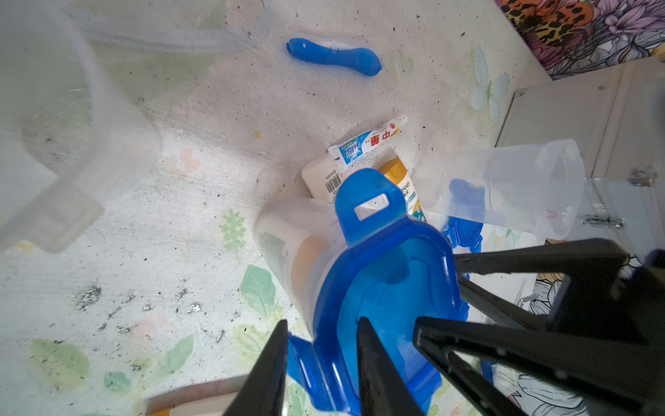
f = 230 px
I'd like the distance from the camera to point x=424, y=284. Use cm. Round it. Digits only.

12

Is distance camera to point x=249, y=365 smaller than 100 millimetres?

no

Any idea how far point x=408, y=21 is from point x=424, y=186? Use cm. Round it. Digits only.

18

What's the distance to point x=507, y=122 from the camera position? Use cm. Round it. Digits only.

38

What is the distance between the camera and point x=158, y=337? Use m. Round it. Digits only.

0.18

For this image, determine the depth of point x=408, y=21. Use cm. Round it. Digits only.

27

